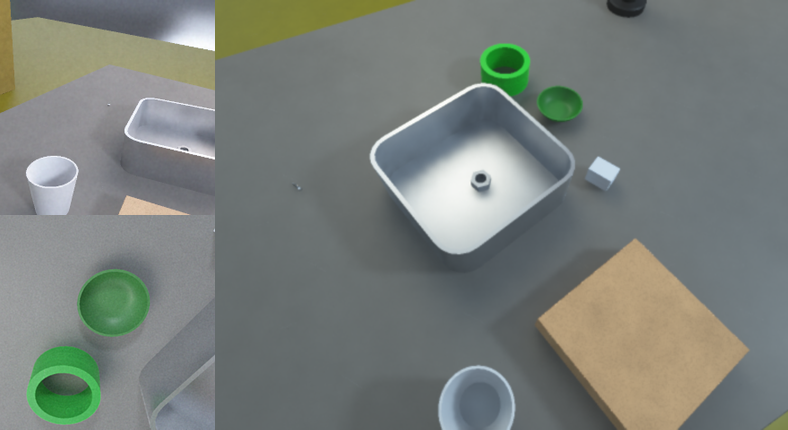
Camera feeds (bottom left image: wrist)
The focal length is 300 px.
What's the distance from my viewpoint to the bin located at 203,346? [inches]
14in.
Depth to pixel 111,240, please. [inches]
14in.
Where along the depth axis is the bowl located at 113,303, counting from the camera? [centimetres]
39cm.
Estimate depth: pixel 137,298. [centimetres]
38cm.
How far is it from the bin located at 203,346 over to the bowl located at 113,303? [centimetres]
12cm.
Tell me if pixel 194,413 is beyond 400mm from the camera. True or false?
True.
